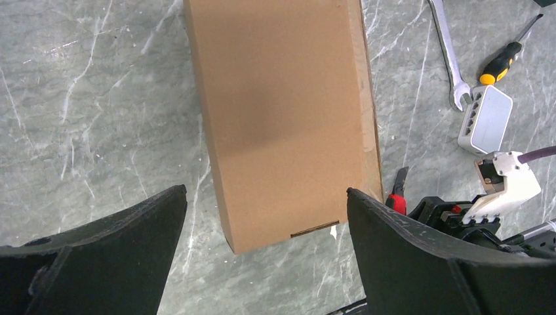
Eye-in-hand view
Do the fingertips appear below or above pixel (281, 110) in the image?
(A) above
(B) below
(B) below

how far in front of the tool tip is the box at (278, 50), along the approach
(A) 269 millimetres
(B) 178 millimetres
(B) 178 millimetres

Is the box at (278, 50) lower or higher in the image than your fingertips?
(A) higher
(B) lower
(A) higher

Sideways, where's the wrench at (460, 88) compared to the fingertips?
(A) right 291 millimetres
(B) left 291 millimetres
(A) right 291 millimetres

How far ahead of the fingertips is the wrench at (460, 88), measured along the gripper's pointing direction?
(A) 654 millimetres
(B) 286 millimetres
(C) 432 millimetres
(B) 286 millimetres

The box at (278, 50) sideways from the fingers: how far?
right 6 millimetres

